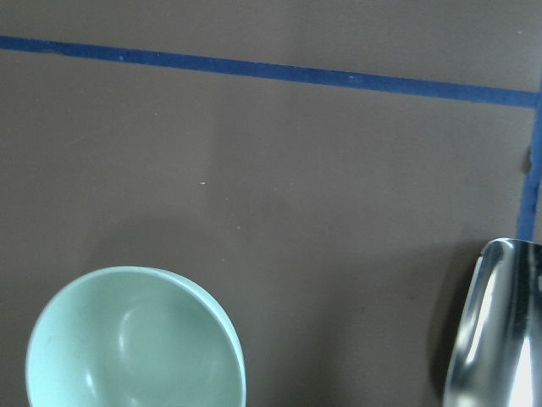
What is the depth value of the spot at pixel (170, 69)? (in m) 0.277 meters from the camera.
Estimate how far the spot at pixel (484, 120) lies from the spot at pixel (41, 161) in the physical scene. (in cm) Estimated: 31.2 centimeters.
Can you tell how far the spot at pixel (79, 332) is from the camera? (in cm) It's roughly 25.7 centimeters from the lens.
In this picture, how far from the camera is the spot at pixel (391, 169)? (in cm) Around 25.9 centimeters.
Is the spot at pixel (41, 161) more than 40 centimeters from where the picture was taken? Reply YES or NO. NO
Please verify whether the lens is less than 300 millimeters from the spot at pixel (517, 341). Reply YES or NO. YES
